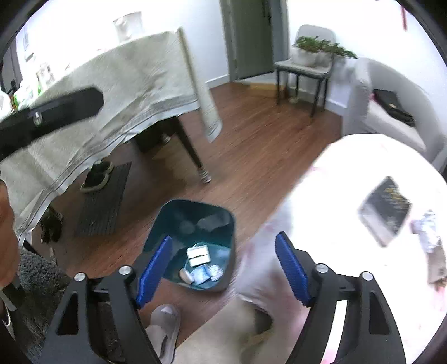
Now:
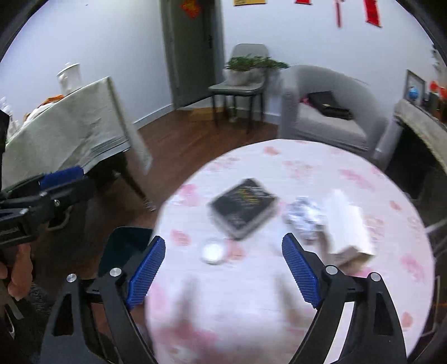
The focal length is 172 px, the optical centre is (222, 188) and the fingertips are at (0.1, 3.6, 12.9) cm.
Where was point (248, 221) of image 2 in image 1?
[399, 227]
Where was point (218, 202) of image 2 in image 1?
[374, 200]
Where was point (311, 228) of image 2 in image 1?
[436, 242]
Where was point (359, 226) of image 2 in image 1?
out of view
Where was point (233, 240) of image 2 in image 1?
[380, 246]
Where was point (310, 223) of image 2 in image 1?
[437, 237]
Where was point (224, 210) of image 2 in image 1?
[381, 211]
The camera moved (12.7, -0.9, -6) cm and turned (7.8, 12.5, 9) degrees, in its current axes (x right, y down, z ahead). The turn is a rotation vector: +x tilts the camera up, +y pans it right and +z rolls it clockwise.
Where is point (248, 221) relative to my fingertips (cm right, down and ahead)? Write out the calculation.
Same point in image 1: (399, 227)
Lens distortion: too large to triangulate
Depth by eye: about 18.6 cm
Right of the camera = (x - centre x) * depth / focal length = (248 - 222) * 18.6 / 172 = 2.8 cm
Down from the camera = (y - centre y) * depth / focal length = (221 - 188) * 18.6 / 172 = 3.6 cm
Offset = (right, down, depth) - fingertips = (2.8, 3.6, 18.6) - (0.1, 3.6, 12.9) = (2.7, 0.0, 5.7) cm
Between the fingers? no
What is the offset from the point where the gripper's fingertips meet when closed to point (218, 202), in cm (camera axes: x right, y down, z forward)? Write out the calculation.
Same point in image 1: (374, 200)
Lens distortion: too large to triangulate
Depth by eye: about 20.8 cm
Right of the camera = (x - centre x) * depth / focal length = (218 - 222) * 20.8 / 172 = -0.5 cm
Down from the camera = (y - centre y) * depth / focal length = (202 - 188) * 20.8 / 172 = 1.7 cm
Offset = (right, down, depth) - fingertips = (-0.5, 1.7, 20.8) - (0.1, 3.6, 12.9) = (-0.6, -1.9, 7.9) cm
Between the fingers? no
